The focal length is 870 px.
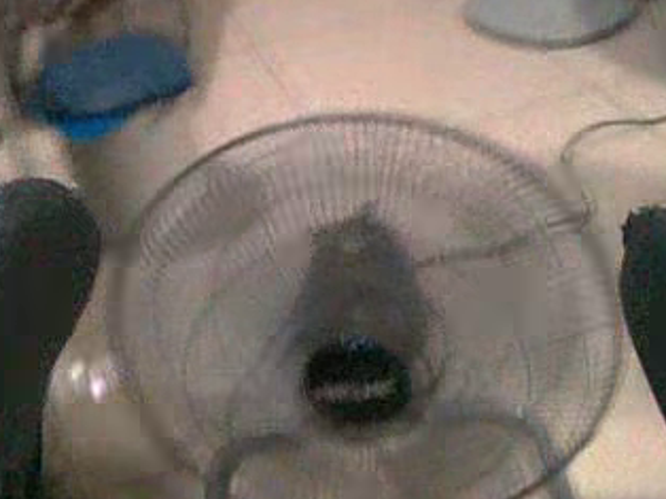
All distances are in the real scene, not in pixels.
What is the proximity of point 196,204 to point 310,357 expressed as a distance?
0.16 metres

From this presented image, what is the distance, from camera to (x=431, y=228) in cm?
72.9

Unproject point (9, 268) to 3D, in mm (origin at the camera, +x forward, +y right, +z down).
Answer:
(78, -29, 2)

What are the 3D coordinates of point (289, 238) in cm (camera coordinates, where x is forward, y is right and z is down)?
(74.5, -3.7, -1.0)

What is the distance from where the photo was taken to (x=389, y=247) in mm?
743

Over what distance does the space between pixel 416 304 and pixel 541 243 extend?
0.397ft

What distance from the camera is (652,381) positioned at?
0.319ft

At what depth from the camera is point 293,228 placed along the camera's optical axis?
74.0cm

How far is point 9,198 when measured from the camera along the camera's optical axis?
0.08 metres

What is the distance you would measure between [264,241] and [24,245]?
66.9cm

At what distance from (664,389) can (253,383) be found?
0.68m

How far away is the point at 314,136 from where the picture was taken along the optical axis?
69.9 cm

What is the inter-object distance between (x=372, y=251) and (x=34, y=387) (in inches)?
26.10

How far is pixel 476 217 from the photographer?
0.71 m

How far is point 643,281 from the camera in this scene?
3.91 inches

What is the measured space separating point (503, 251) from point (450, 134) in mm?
114

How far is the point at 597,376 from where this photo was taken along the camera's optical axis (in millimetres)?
702

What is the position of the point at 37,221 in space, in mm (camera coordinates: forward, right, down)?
(85, -29, -3)
